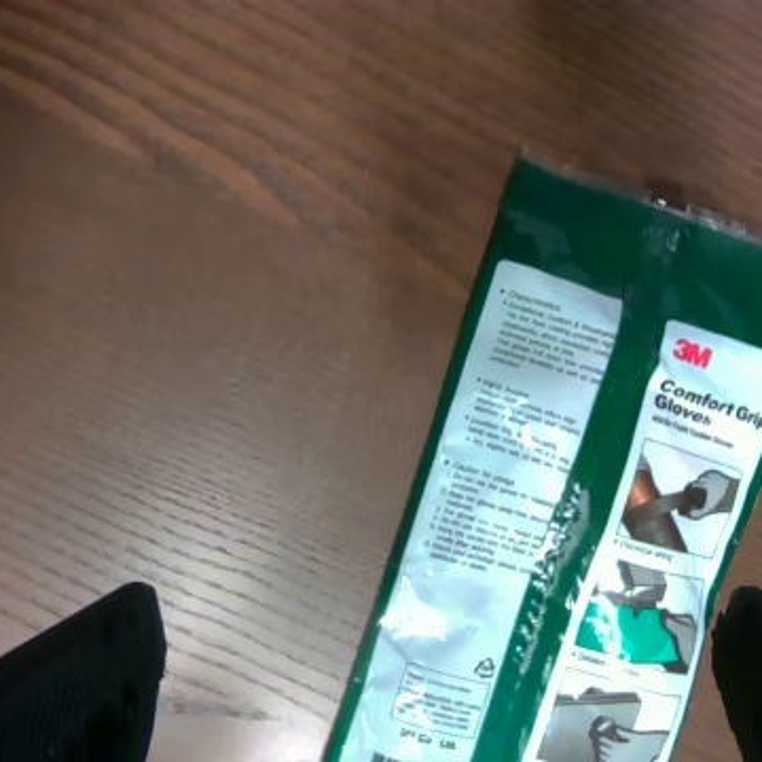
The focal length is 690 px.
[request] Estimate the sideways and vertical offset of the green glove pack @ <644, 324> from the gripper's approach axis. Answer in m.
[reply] right by 0.081 and down by 0.024
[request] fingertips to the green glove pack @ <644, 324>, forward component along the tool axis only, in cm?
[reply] 17.5
